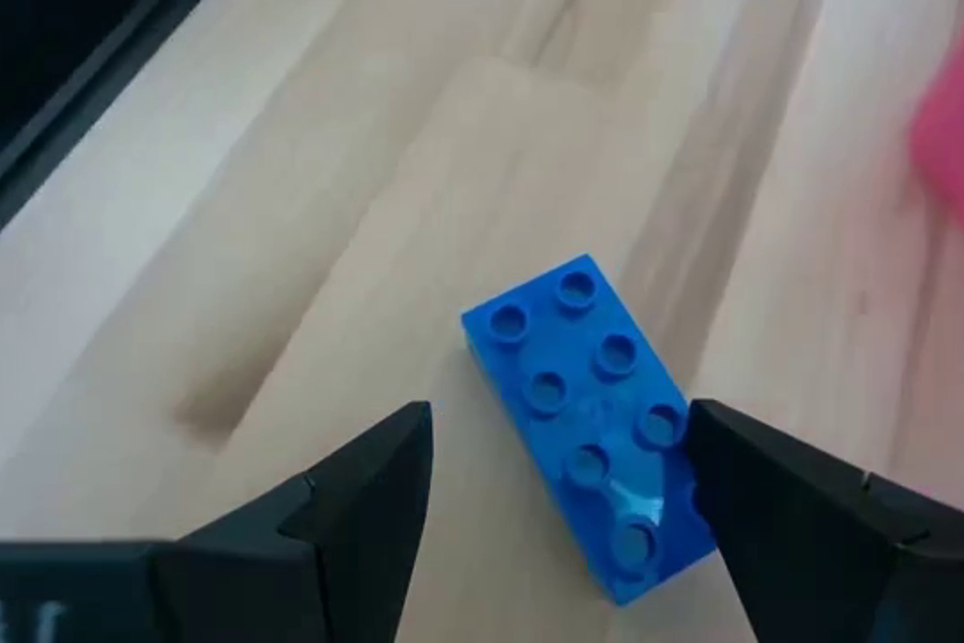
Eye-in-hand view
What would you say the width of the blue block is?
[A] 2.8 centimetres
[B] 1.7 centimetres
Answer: [A] 2.8 centimetres
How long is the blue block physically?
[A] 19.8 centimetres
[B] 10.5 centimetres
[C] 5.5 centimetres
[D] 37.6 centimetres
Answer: [C] 5.5 centimetres
